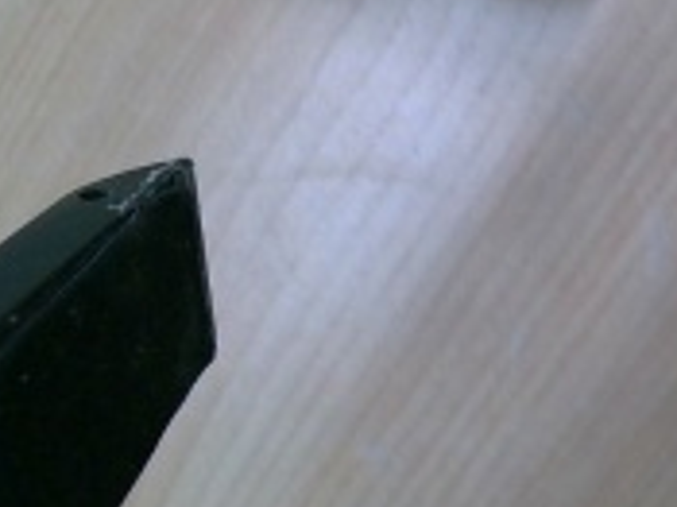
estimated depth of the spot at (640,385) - 17 cm
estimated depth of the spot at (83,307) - 8 cm
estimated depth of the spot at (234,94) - 19 cm
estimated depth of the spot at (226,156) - 19 cm
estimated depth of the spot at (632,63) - 16 cm
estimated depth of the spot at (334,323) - 19 cm
